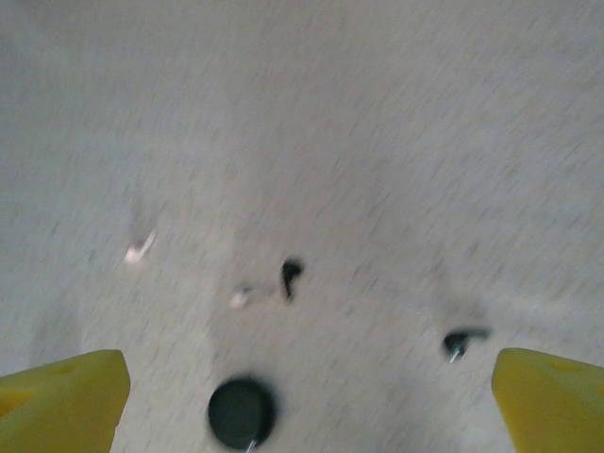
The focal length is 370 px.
The surface at (x=218, y=61) is how far from the camera? (Unit: inches) Format: JSON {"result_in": 16.6}
nearer the camera? the surface at (x=236, y=75) or the surface at (x=440, y=341)
Format: JSON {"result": "surface at (x=440, y=341)"}
For the surface at (x=318, y=243) and the surface at (x=217, y=163), whose distance to the camera is larger? Format: JSON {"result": "surface at (x=217, y=163)"}
